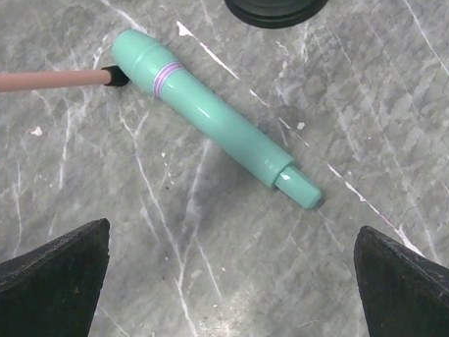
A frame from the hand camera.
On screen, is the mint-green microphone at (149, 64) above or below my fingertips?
Above.

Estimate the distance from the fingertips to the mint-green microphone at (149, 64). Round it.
~11 in.

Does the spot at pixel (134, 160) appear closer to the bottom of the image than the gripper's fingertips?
No.

